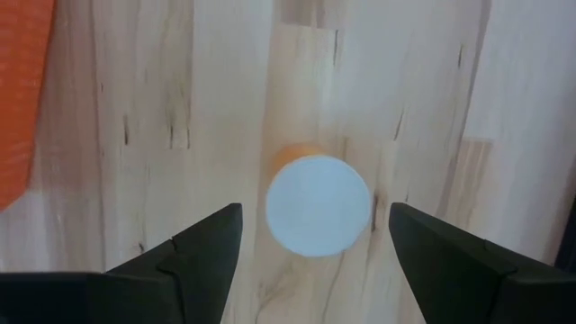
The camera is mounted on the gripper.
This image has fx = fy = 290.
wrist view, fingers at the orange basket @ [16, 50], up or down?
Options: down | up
up
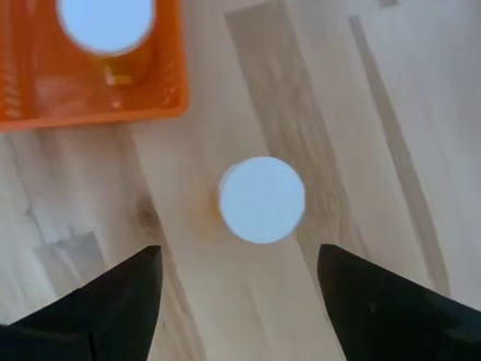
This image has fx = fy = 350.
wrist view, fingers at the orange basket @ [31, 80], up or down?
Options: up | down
up
